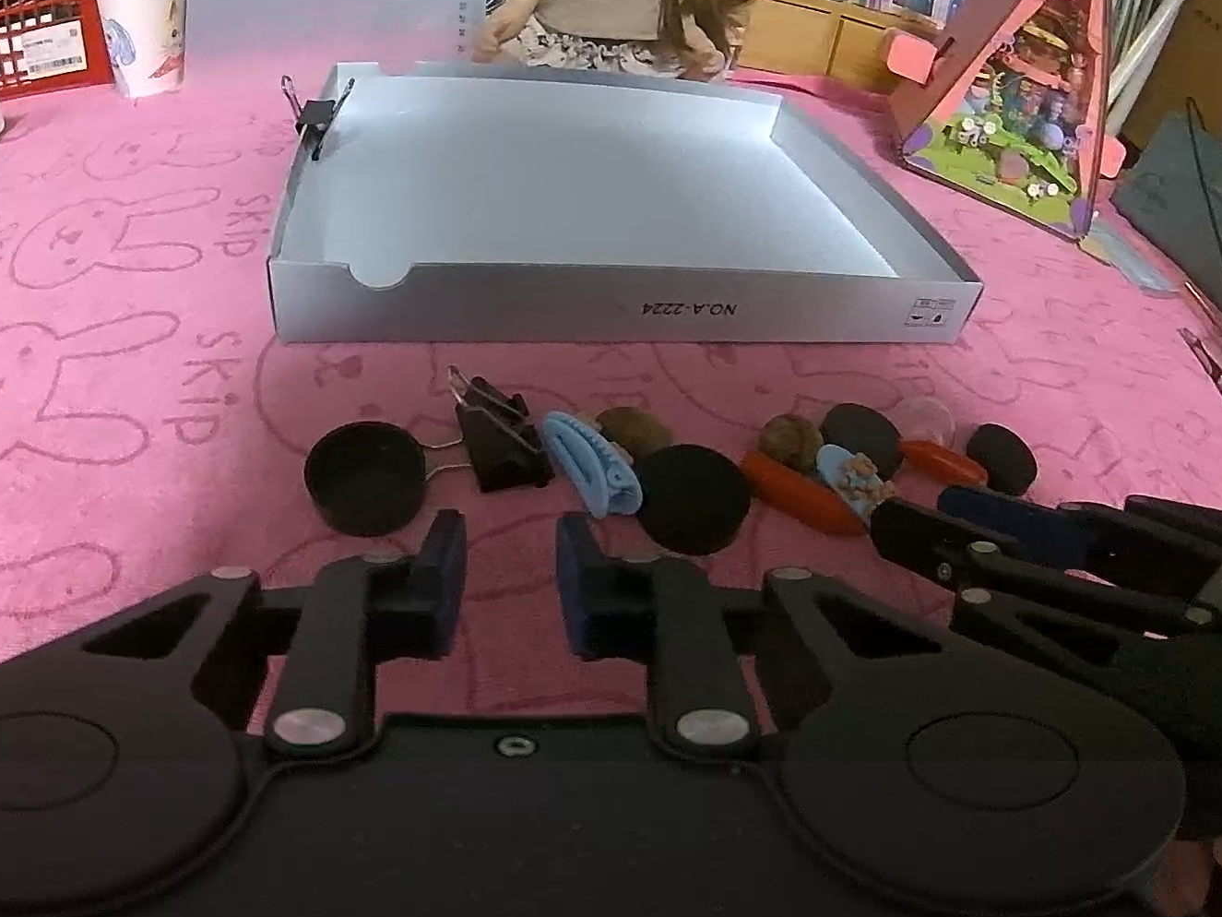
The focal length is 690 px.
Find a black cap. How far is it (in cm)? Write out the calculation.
Location: (364, 477)
Edge pixels: (304, 475), (426, 483)
Size in the image = √((426 - 304)² + (483 - 475)²) = 122 px
True size ≈ 3.4 cm
Depth = focal length · true size / size in the image = 690 · 3.4 / 122 = 19.2 cm
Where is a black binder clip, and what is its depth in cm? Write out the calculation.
Location: (505, 431)
Edge pixels: (477, 377), (519, 486)
Size in the image = √((519 - 477)² + (486 - 377)²) = 117 px
True size ≈ 3.6 cm
Depth = focal length · true size / size in the image = 690 · 3.6 / 117 = 21.2 cm
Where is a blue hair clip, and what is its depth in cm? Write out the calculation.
Location: (593, 468)
Edge pixels: (554, 412), (628, 514)
Size in the image = √((628 - 554)² + (514 - 412)²) = 126 px
True size ≈ 3.8 cm
Depth = focal length · true size / size in the image = 690 · 3.8 / 126 = 20.8 cm
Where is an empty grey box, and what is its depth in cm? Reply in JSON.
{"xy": [611, 320], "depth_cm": 24.3}
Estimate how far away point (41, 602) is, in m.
0.148
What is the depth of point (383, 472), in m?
0.188
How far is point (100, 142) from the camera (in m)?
0.361
